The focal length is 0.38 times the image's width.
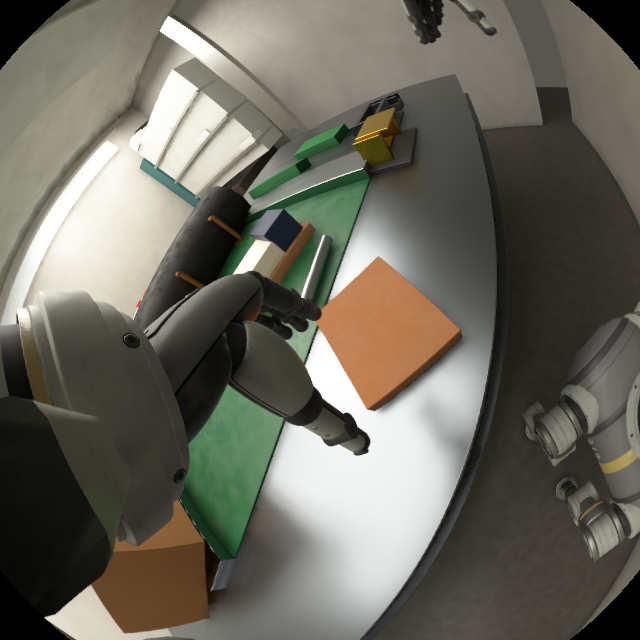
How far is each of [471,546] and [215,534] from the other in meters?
0.953

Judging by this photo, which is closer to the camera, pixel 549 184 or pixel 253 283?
pixel 253 283

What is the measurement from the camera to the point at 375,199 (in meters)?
0.522

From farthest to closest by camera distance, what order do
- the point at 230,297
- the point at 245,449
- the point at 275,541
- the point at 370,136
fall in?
1. the point at 370,136
2. the point at 245,449
3. the point at 275,541
4. the point at 230,297

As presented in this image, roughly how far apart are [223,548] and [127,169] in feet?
12.220

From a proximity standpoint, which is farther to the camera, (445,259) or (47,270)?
(47,270)

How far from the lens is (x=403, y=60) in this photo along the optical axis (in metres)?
1.058

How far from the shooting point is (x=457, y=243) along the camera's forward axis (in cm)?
34.5

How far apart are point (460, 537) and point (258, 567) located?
847 millimetres

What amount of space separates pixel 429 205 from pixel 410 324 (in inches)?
10.53

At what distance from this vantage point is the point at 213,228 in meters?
0.835

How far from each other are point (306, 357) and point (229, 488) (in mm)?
335

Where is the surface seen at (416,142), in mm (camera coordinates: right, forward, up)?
(274, 529, 504)

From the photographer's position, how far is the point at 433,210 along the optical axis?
402 millimetres

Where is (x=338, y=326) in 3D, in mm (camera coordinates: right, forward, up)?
(30, 395, -11)

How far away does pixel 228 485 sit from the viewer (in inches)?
16.28

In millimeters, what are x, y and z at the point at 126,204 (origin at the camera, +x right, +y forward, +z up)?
(-2413, 2136, 1440)

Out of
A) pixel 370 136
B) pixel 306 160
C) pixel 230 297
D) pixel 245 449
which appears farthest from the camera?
pixel 306 160

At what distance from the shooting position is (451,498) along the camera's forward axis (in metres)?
0.205

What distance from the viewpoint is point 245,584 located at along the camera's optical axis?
10.73 inches

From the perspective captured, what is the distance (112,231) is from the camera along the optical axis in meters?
2.069

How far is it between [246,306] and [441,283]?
0.331m

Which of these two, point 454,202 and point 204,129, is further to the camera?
point 204,129
